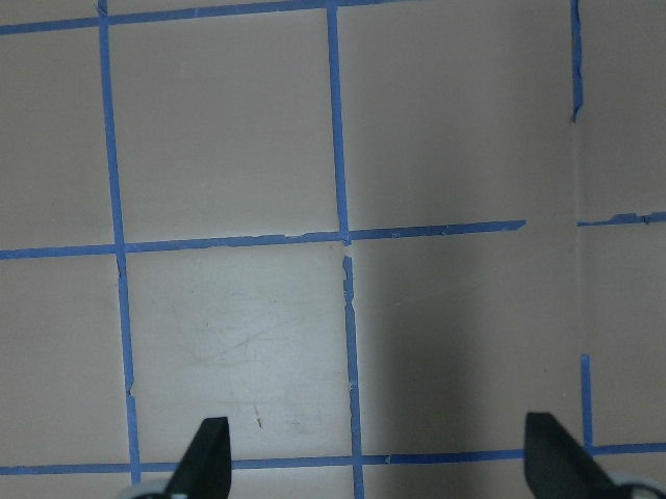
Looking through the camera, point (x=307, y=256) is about 50.6 cm away.
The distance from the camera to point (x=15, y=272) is 52.0 cm.
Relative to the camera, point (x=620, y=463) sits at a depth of 50.2 cm.
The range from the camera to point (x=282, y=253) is 50.7 cm.
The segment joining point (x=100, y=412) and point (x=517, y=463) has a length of 44.9 cm.
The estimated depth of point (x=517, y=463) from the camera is 50.6 cm.
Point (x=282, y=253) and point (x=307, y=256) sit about 2.7 cm from each other.
